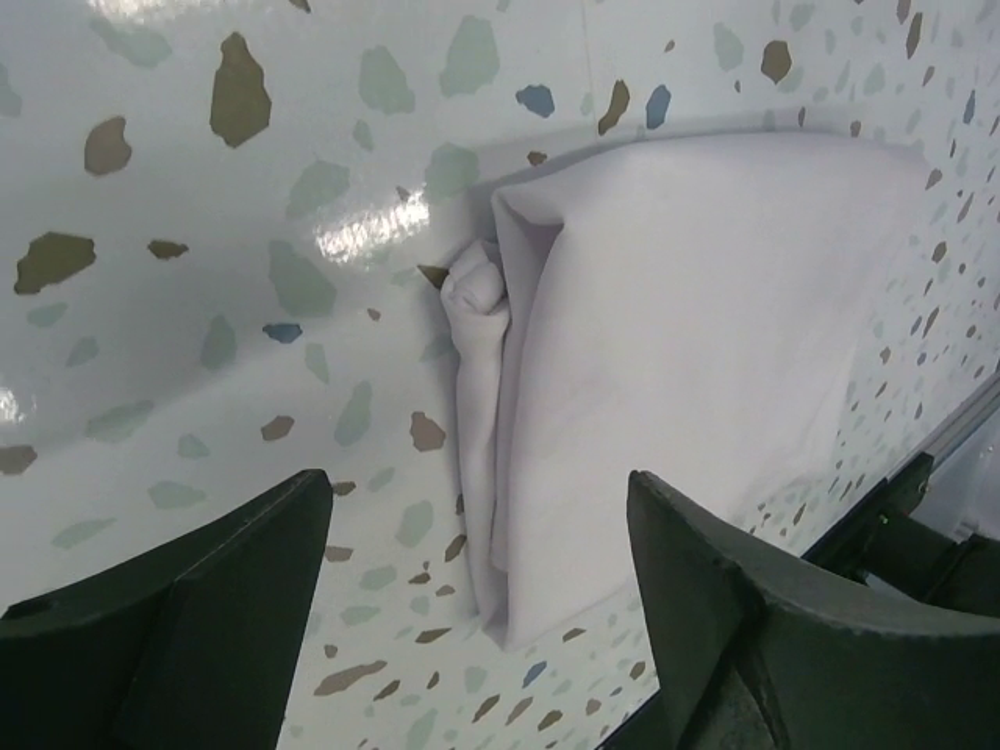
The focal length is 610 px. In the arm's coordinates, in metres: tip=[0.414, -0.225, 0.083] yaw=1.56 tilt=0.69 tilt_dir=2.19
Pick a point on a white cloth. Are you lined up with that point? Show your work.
White cloth: pixel (692, 280)
Where the gripper would land, going straight down: (365, 374)
Gap right in the image ≈ 0.131 m
Gap up in the image ≈ 0.016 m
Image right, in the arm's axes = (cos(yaw), sin(yaw)) = (cos(1.56), sin(1.56)) = (0.011, 1.000)
Image up, in the arm's axes = (-sin(yaw), cos(yaw)) = (-1.000, 0.011)
Move = gap right × image right + gap up × image up = 0.131 × (0.011, 1.000) + 0.016 × (-1.000, 0.011) = (-0.015, 0.131) m
Target = tip + move = (0.414, -0.225) + (-0.015, 0.131) = (0.399, -0.094) m
Length of the move = √((-0.015)² + 0.131²) = 0.132 m
Lined up (within 0.02 m)? 0.132 ≥ 0.02, so no
